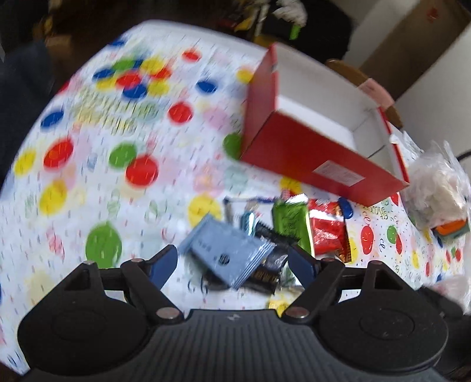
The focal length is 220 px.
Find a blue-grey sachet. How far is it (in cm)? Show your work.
Location: (227, 250)
Edge pixels: (209, 270), (240, 229)
Apparent span = √((240 − 209)² + (270 − 229)²) = 51 px
Physical span ≈ 5.5 cm
Distance from the camera = focal length × physical span ÷ apparent span = 220 × 5.5 ÷ 51 = 23.7 cm
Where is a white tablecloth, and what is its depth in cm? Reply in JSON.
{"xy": [97, 182], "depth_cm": 23.2}
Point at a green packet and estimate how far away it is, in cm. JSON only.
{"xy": [290, 220], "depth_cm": 27.2}
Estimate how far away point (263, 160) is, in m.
0.306
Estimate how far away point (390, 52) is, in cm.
145.4
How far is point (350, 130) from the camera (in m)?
0.474
